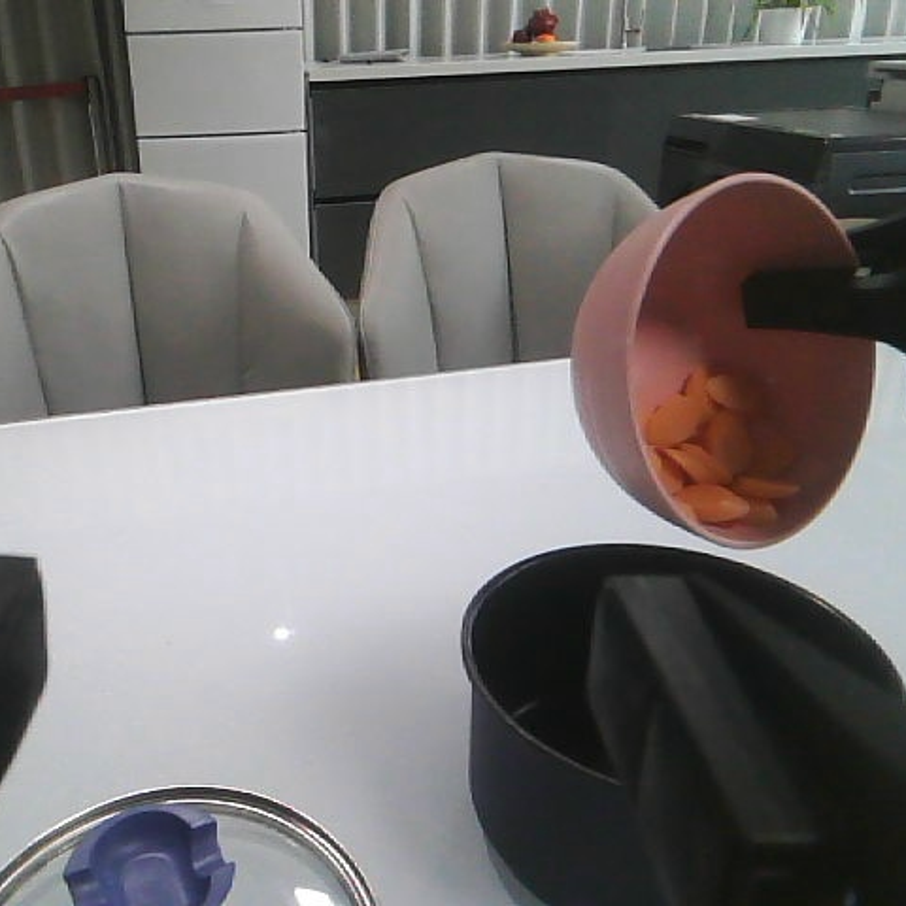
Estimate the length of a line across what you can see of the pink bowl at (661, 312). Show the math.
Physical size ≈ 13.2 cm
Edge pixels: (689, 196), (758, 544)
Size in the image = √((758 - 689)² + (544 - 196)²) = 355 px
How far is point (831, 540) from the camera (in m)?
0.642
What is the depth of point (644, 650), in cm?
10.5
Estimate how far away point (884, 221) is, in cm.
37.1
